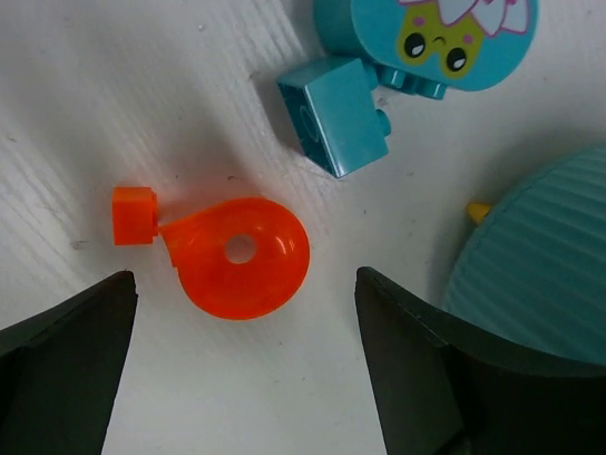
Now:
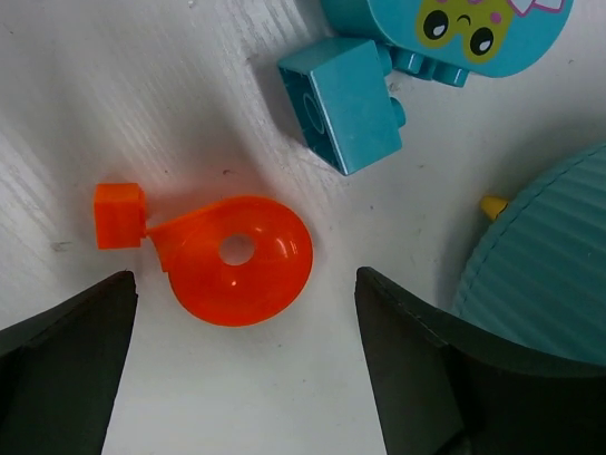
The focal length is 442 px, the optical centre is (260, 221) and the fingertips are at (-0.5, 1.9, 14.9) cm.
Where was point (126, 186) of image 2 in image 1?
[140, 189]
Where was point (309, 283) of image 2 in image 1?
[306, 281]
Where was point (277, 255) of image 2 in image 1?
[277, 254]
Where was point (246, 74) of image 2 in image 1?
[249, 89]
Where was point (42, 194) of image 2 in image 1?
[65, 196]
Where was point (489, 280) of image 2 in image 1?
[474, 279]
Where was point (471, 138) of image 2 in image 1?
[454, 147]
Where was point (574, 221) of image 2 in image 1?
[548, 220]
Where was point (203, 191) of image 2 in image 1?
[209, 194]
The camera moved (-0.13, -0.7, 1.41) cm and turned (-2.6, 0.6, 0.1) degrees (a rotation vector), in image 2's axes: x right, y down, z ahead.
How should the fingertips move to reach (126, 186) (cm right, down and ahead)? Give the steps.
Same point in image 1: (140, 189)
Lens distortion: small
With the camera's turn undone = (140, 189) rotated by (2.6, -0.6, -0.1) degrees = (134, 169)
Parallax in y = 169 - 186 = -17 px
Pixels from centre = 169 - 221 = -52 px
Depth = (focal length * move down - pixels from centre * move ahead) / parallax = (442 * (-0.7) - (-52) * 1.41) / (-17) = (-309.4 - (-73.32)) / (-17) = -236.08 / (-17) = 13.9 cm
Right of the camera = (x - centre x) * depth / focal length = (126 - 260) * 13.9 / 442 = -4.2 cm
Down from the camera = (y - centre y) * depth / focal length = (186 - 221) * 13.9 / 442 = -1.1 cm
From the fingertips = (right, down, depth) - fingertips = (-4.2, -1.1, 13.9) - (-0.5, 1.9, 14.9) = (-3.7, -3.0, -1.0) cm
Between the fingers? no
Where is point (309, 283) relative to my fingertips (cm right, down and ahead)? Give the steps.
Same point in image 1: (306, 281)
Lens distortion: small
With the camera's turn undone = (306, 281) rotated by (2.6, -0.6, -0.1) degrees = (301, 261)
Parallax in y = 261 - 283 = -22 px
Pixels from centre = 261 - 221 = 40 px
Depth = (focal length * move down - pixels from centre * move ahead) / parallax = (442 * (-0.7) - 40 * 1.41) / (-22) = (-309.4 - 56.4) / (-22) = -365.8 / (-22) = 16.6 cm
Right of the camera = (x - centre x) * depth / focal length = (309 - 260) * 16.6 / 442 = 1.8 cm
Down from the camera = (y - centre y) * depth / focal length = (283 - 221) * 16.6 / 442 = 2.3 cm
From the fingertips = (right, down, depth) - fingertips = (1.8, 2.3, 16.6) - (-0.5, 1.9, 14.9) = (2.3, 0.4, 1.7) cm
Between the fingers? maybe
